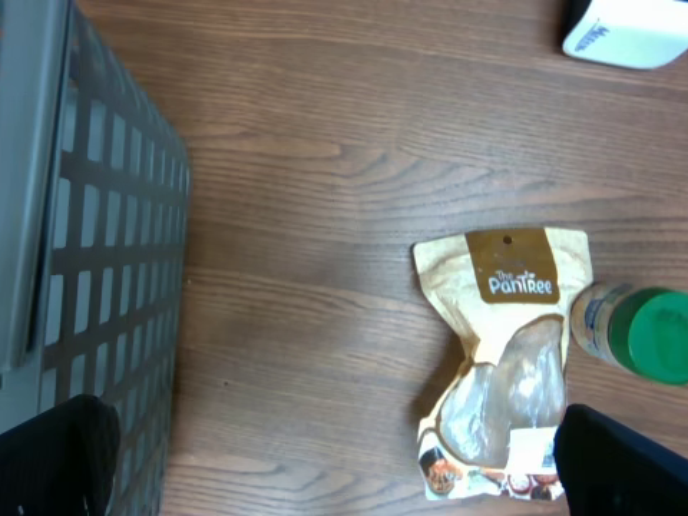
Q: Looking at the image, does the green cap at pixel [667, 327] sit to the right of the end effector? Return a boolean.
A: True
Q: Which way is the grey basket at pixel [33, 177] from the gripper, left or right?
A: Left.
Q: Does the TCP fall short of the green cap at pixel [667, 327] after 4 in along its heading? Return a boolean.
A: True
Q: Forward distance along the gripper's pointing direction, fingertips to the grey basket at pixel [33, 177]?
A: 5.2 cm.
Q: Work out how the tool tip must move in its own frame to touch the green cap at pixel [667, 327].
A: Right 23.2 cm / down 11.1 cm / forward 19.7 cm.
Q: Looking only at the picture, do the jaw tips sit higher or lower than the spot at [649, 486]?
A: Higher.
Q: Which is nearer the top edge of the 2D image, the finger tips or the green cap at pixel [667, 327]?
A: The green cap at pixel [667, 327].
